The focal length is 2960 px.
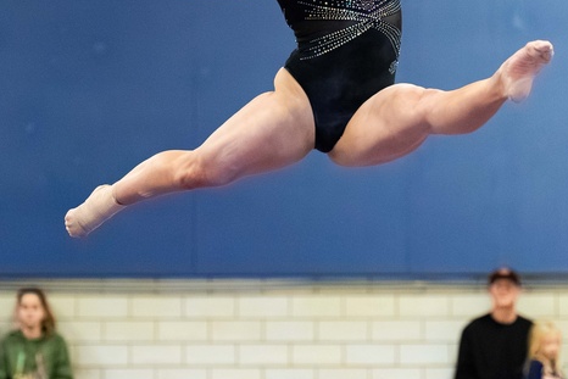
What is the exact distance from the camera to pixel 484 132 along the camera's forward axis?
19451 millimetres

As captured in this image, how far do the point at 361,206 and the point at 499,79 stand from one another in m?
10.0

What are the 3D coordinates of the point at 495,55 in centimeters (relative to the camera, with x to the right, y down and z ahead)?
(140, -89, 1956)

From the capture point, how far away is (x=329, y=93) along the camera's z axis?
10.6 metres

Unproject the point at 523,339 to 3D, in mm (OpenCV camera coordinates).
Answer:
(1504, 941, 18613)

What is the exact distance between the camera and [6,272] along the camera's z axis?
19425 mm

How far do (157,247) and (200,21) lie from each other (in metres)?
1.52

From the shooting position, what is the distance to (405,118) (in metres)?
10.2

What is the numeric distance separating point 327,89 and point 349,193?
29.3ft

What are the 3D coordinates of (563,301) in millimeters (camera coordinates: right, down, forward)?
(1839, 737, 19478)

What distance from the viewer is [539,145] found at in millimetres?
19569

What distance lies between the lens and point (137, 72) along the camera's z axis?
770 inches

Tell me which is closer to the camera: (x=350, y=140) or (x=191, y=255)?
(x=350, y=140)

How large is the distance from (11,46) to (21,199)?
1.01 m

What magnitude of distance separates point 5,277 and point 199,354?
138 cm

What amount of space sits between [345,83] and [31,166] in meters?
9.13

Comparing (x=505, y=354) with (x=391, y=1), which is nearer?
(x=391, y=1)

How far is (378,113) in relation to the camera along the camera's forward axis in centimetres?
1036

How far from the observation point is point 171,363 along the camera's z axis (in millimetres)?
19618

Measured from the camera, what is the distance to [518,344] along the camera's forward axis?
18629 millimetres

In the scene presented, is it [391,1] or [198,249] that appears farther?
[198,249]
